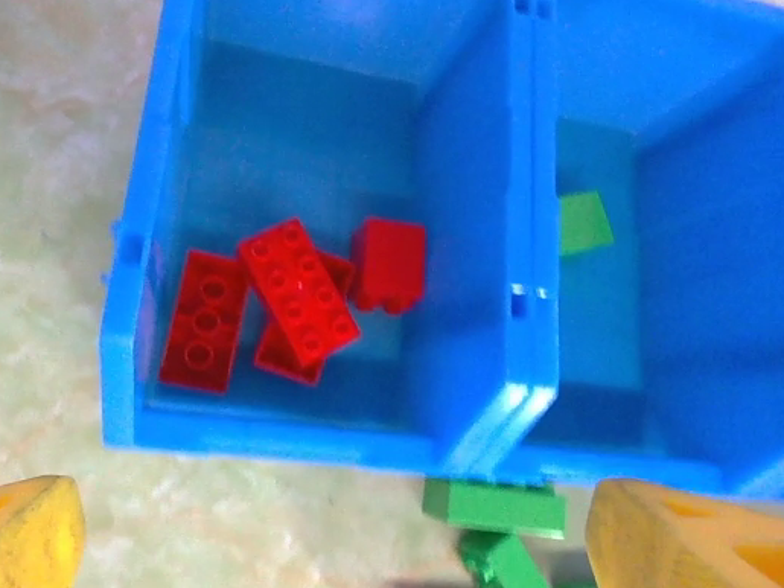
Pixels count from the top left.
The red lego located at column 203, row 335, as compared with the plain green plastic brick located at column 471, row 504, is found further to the left in the image.
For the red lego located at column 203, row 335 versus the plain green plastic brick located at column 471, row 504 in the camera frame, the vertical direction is up.
